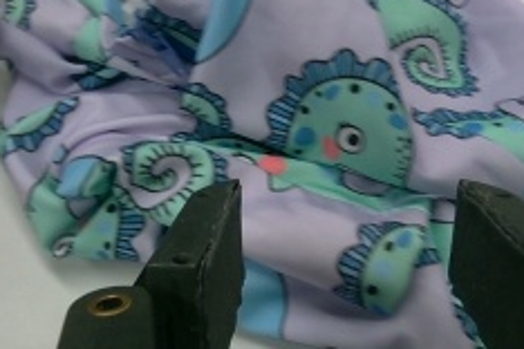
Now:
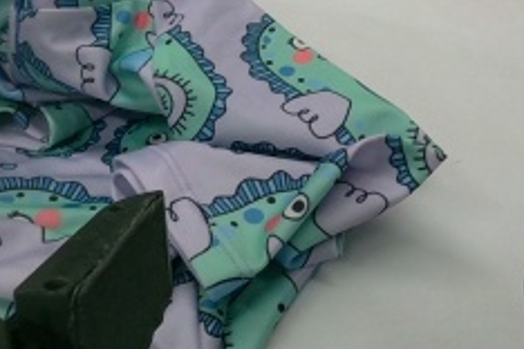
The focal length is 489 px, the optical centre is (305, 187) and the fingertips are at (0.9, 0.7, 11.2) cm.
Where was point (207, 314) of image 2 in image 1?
[459, 307]
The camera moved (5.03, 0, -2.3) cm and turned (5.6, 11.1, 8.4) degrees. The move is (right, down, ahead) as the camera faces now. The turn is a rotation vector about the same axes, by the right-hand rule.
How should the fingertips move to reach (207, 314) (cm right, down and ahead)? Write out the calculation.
Same point in image 1: (459, 307)
Lens distortion: small
Corrected for the turn = (459, 307) rotated by (-5.6, -11.1, -8.4) degrees = (381, 336)
Parallax in x = 381 - 207 = 174 px
Pixels from centre = 381 - 305 = 76 px
Depth = (focal length * move right - pixels from centre * move ahead) / parallax = (489 * 5.03 - 76 * (-2.3)) / 174 = (2459.67 - (-174.8)) / 174 = 2634.47 / 174 = 15.1 cm
Right of the camera = (x - centre x) * depth / focal length = (207 - 305) * 15.1 / 489 = -3.0 cm
Down from the camera = (y - centre y) * depth / focal length = (314 - 187) * 15.1 / 489 = 3.9 cm
From the fingertips = (right, down, depth) - fingertips = (-3.0, 3.9, 15.1) - (0.9, 0.7, 11.2) = (-3.9, 3.2, 3.9) cm
Is that point where the fingertips would close? no
